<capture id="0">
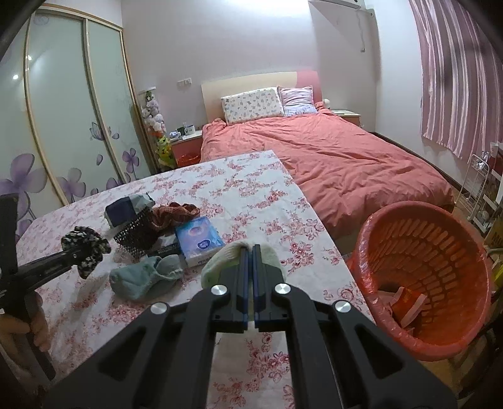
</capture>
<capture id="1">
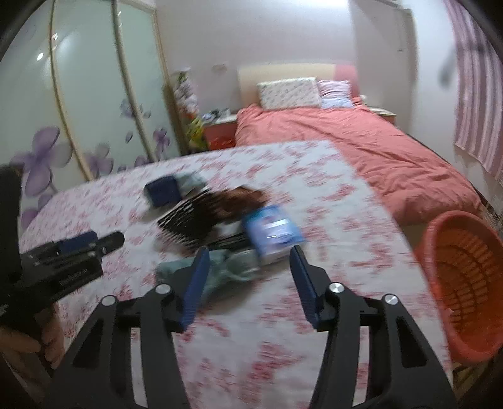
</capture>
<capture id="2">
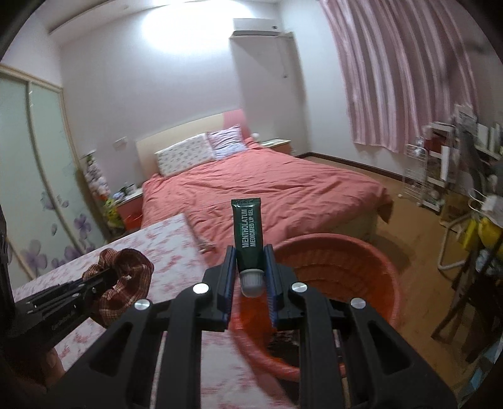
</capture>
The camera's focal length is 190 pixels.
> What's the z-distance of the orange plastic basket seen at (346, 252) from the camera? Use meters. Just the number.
0.3
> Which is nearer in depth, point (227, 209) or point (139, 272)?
point (139, 272)
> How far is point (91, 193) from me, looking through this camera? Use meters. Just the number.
1.8
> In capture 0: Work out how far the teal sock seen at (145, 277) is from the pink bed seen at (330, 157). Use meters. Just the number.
1.1
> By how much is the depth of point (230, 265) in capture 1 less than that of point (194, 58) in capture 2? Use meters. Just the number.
1.8
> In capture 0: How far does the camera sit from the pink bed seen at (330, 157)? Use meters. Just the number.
1.0
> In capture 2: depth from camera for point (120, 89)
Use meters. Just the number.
1.7
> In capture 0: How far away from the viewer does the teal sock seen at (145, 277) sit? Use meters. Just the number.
0.2
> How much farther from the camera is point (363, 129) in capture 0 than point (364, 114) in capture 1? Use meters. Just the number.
1.0
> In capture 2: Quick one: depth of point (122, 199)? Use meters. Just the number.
1.9
